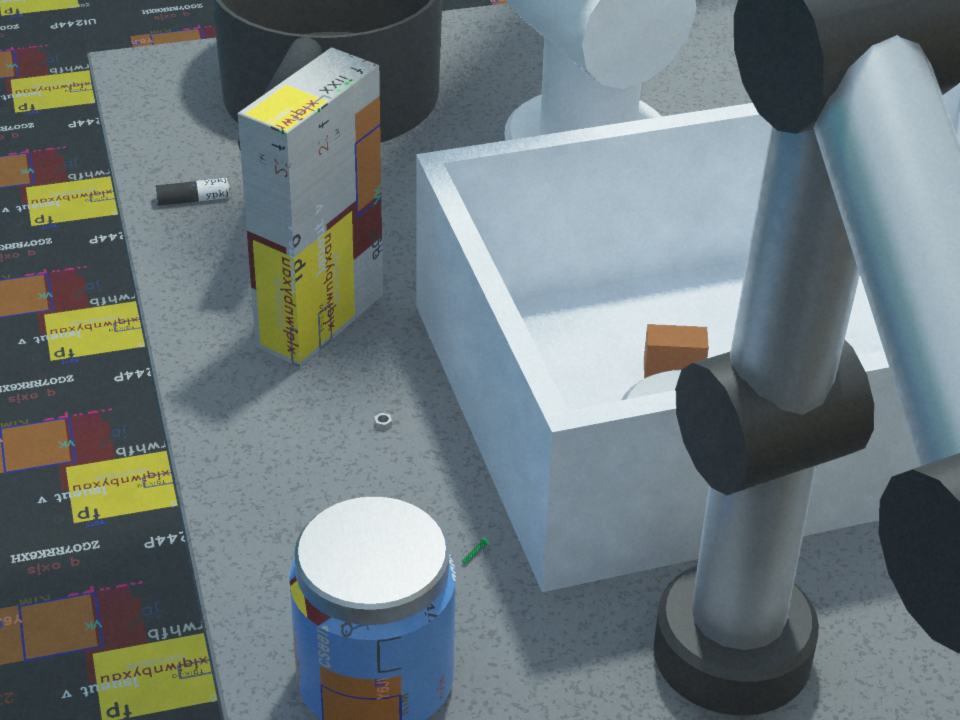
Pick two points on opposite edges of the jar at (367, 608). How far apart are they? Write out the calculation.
True size ≈ 8.0 cm
Endpoints: (291, 608), (454, 608)
Size in pixels = 454 − 291 = 163 px
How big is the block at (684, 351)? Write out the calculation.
True size ≈ 3.9 cm
Endpoints: (644, 351), (707, 351)
Size in pixels = 707 − 644 = 63 px
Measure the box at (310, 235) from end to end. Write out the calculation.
True size ≈ 18.5 cm
Endpoints: (308, 64), (313, 355)
Size in pixels = √((313 − 308)² + (355 − 64)²) = 291 px
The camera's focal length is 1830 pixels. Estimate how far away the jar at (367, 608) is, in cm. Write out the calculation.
Distance = focal length × true size ÷ size in pixels = 1830 × 8.0 ÷ 163 = 89.8 cm
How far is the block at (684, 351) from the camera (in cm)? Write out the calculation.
Distance = focal length × true size ÷ size in pixels = 1830 × 3.9 ÷ 63 = 113.3 cm
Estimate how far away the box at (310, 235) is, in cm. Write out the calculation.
Distance = focal length × true size ÷ size in pixels = 1830 × 18.5 ÷ 291 = 116.3 cm
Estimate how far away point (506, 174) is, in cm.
113.2
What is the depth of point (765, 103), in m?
0.726
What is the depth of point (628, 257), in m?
1.206
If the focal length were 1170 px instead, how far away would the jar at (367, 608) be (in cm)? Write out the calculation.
Distance = focal length × true size ÷ size in pixels = 1170 × 8.0 ÷ 163 = 57.4 cm
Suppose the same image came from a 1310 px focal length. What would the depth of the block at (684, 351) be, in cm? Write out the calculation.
Distance = focal length × true size ÷ size in pixels = 1310 × 3.9 ÷ 63 = 81.1 cm
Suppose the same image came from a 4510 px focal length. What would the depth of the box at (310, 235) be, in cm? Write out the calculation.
Distance = focal length × true size ÷ size in pixels = 4510 × 18.5 ÷ 291 = 286.7 cm
